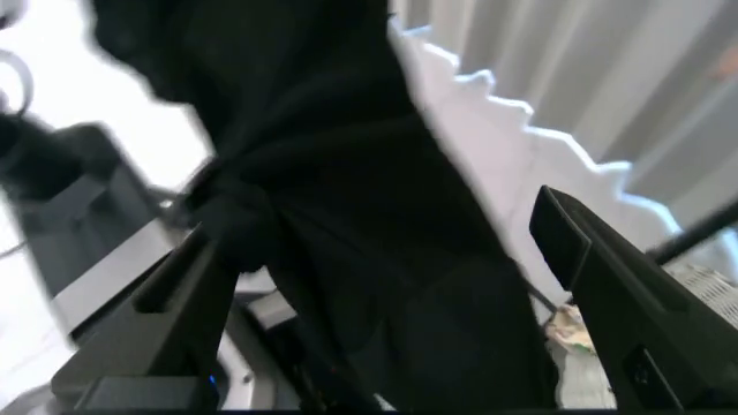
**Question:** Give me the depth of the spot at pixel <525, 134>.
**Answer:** 135.7 cm

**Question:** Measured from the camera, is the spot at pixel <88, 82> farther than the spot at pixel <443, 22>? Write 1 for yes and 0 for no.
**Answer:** 1

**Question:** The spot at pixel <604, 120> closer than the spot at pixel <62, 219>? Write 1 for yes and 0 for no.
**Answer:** 0

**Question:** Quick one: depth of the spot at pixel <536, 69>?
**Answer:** 114.0 cm

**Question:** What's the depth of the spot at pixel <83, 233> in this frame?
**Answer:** 43.6 cm

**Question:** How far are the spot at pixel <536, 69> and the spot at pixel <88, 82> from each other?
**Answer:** 182.5 cm

